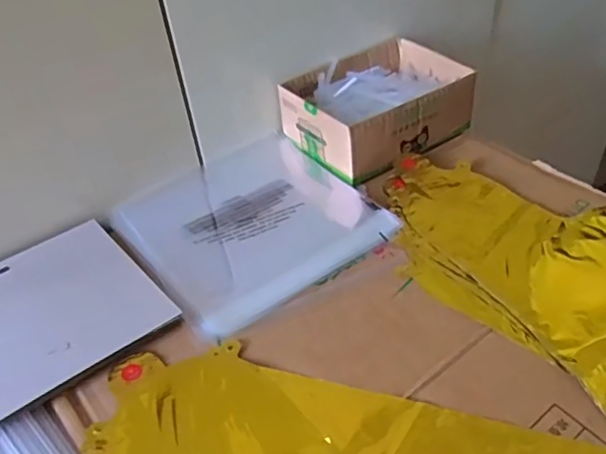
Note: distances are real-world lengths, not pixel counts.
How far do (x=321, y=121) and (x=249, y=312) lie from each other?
0.220 meters

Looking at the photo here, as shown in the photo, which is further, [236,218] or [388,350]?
[236,218]

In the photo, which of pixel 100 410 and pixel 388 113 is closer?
pixel 100 410

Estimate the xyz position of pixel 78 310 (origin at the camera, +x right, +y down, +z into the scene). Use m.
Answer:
(-0.183, 0.070, 0.499)

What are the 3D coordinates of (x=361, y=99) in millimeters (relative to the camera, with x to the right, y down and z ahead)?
(65, -138, 648)

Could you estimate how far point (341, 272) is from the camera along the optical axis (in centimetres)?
52.5

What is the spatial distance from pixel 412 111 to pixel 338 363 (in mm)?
289

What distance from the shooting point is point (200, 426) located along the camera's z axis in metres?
0.417

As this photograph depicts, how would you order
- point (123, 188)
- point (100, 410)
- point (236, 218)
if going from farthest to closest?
point (123, 188) > point (236, 218) > point (100, 410)

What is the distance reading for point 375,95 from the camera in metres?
0.656

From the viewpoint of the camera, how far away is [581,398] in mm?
402

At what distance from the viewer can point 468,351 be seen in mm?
441

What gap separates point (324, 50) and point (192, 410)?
53.8cm

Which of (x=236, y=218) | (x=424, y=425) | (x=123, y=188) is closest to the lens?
(x=424, y=425)

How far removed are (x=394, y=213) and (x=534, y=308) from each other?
166 millimetres

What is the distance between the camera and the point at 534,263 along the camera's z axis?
1.622ft

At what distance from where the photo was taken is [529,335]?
0.448 metres

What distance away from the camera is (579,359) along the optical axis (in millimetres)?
426

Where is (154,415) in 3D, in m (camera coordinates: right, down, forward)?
(-0.106, 0.137, 0.428)

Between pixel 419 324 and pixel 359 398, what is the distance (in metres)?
0.086

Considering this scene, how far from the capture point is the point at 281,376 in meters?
0.442

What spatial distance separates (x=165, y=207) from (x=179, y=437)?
0.866ft

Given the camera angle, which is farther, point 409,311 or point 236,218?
point 236,218
